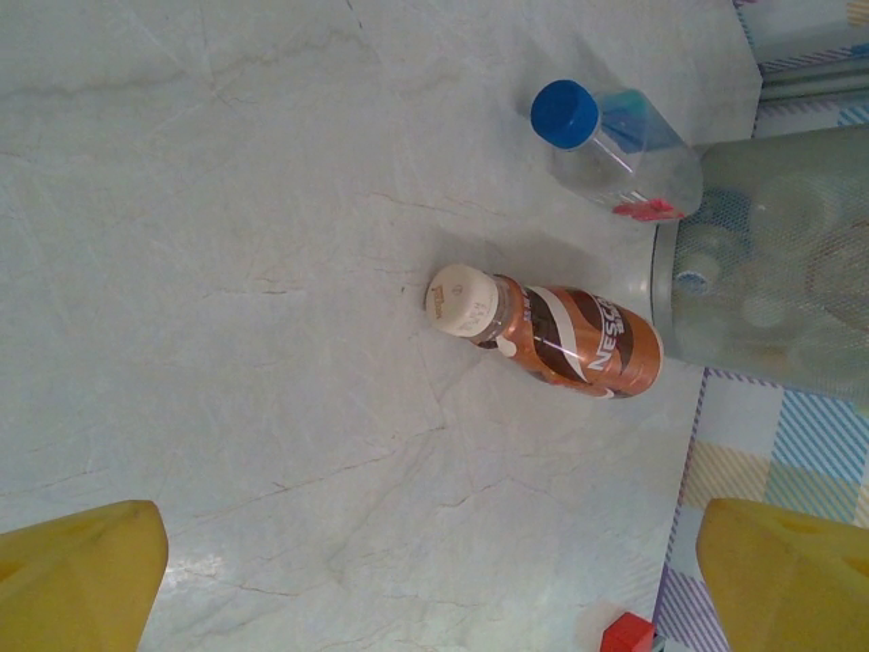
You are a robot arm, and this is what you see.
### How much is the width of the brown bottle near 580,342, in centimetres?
4.5 cm

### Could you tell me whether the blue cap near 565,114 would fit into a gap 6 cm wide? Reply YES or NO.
YES

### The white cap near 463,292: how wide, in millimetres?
33 mm

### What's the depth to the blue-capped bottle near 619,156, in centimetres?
28.9 cm

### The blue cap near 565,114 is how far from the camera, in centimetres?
26.5 cm

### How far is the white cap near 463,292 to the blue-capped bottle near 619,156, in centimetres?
12.8 cm

